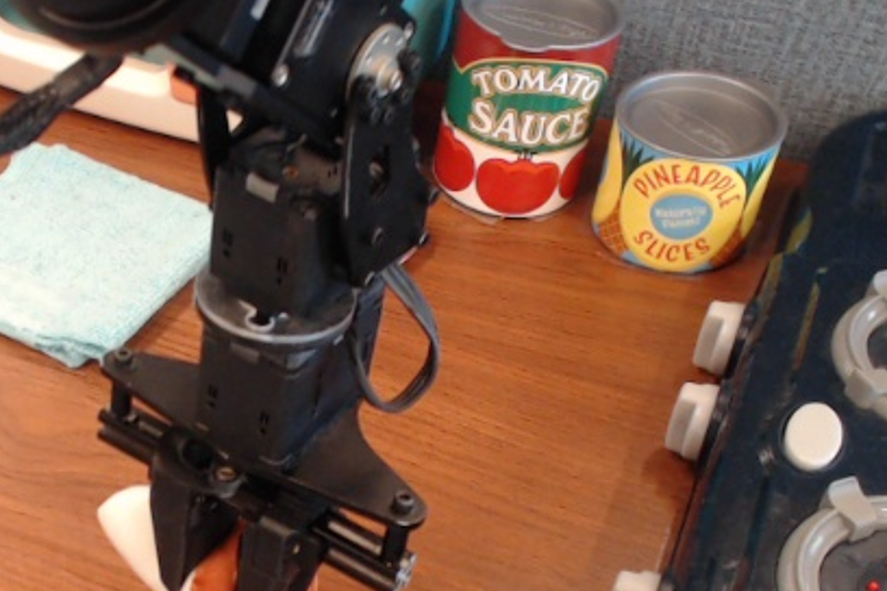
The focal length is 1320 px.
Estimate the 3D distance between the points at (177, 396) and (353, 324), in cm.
5.3
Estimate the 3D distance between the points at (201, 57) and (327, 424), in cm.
13.9
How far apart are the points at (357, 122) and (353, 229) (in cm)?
2.8
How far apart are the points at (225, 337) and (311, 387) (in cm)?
3.2
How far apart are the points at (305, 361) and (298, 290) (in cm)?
2.4
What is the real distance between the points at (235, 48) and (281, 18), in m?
0.012
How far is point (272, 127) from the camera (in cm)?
31.5
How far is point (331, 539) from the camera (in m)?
0.351
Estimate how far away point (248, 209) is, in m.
0.302
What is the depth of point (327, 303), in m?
0.319
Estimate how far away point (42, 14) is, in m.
0.216
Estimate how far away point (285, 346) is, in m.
0.311
